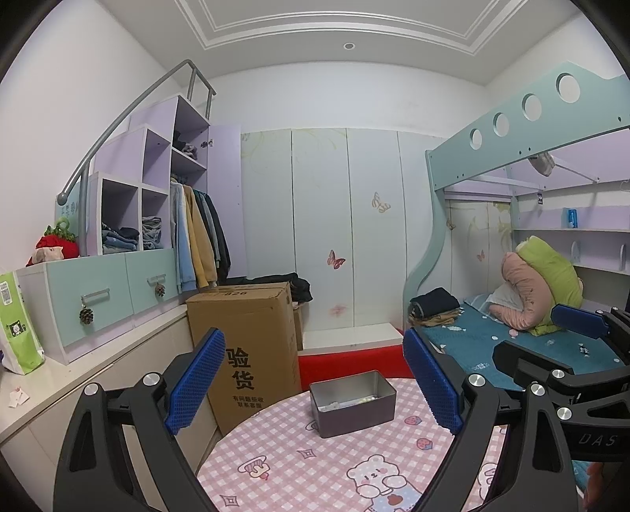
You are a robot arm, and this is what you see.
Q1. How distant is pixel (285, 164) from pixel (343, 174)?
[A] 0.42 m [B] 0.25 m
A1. [A] 0.42 m

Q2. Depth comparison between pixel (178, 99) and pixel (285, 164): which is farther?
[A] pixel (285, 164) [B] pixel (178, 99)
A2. [A] pixel (285, 164)

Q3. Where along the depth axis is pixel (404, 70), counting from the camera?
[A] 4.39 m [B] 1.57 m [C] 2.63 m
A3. [B] 1.57 m

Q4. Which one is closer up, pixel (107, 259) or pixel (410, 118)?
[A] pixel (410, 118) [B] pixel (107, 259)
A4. [B] pixel (107, 259)

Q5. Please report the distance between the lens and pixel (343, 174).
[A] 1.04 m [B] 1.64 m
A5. [B] 1.64 m

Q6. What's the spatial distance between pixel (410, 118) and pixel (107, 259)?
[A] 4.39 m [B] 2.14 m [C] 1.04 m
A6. [B] 2.14 m

